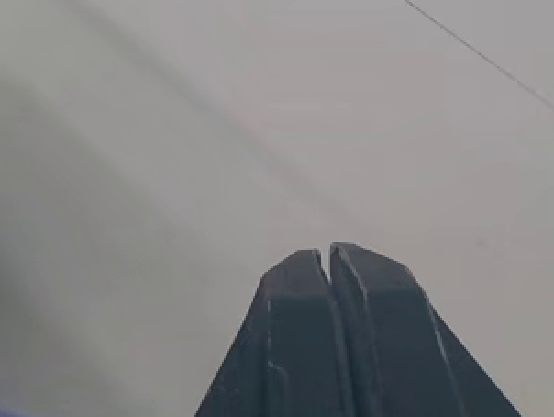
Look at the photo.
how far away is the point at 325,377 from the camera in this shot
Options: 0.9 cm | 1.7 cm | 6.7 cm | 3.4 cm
6.7 cm
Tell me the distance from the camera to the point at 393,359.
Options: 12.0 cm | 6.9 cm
6.9 cm
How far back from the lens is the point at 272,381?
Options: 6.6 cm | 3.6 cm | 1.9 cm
6.6 cm
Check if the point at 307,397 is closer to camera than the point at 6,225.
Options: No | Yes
Yes
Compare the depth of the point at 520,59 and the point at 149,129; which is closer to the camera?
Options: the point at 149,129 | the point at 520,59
the point at 149,129
